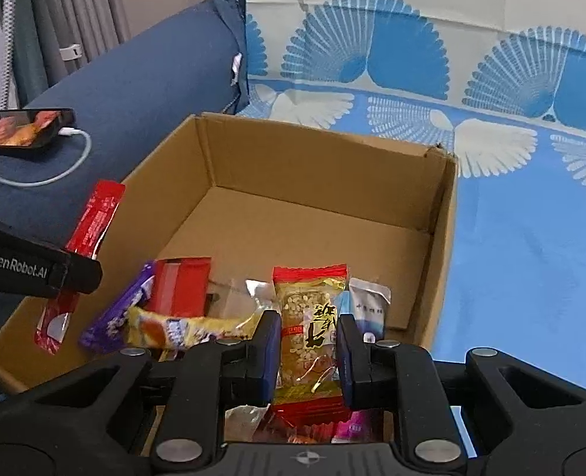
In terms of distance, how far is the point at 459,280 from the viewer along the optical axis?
43.2 cm

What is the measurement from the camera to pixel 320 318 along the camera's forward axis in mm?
141

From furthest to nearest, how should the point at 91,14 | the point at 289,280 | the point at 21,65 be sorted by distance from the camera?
1. the point at 91,14
2. the point at 21,65
3. the point at 289,280

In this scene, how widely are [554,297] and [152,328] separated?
38.8 centimetres

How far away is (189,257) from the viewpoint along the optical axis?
0.409m

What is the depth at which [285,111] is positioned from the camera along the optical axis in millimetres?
693

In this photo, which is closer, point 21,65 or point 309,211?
point 309,211

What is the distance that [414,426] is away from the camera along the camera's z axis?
0.063 metres

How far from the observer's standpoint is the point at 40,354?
30.1cm

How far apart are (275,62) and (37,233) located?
18.48 inches

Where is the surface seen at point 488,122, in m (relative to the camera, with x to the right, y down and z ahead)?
(0.301, -0.176, 0.614)

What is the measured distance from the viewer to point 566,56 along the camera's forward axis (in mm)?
515

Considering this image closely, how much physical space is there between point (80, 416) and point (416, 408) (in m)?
0.057

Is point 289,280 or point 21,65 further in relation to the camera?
point 21,65

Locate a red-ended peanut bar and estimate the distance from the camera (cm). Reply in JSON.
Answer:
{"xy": [311, 332], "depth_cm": 13.7}

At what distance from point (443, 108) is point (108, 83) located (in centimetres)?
48.9

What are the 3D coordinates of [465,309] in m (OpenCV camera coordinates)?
(0.169, 0.071, 0.406)

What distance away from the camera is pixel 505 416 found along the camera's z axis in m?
0.064
